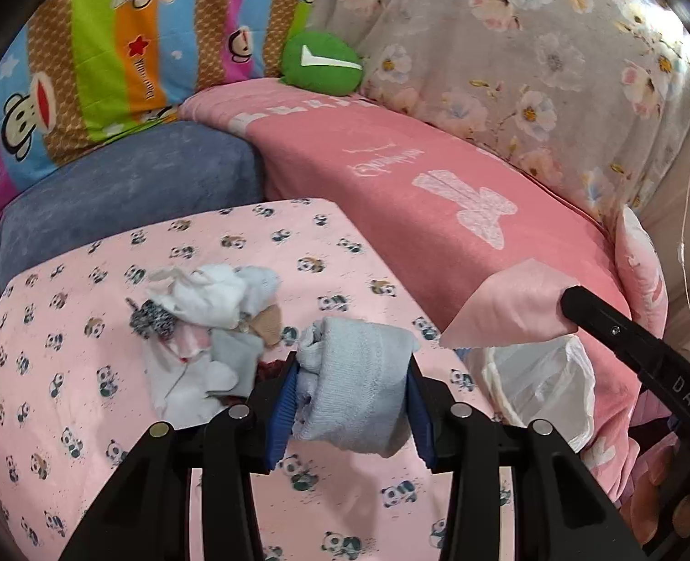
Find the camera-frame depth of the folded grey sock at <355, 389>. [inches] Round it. Around 4 inches.
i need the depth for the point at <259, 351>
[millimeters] Around 255 millimeters.
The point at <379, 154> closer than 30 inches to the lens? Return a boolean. True
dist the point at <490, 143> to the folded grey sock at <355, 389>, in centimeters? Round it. Around 108 centimeters.
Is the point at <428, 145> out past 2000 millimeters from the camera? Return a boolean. False
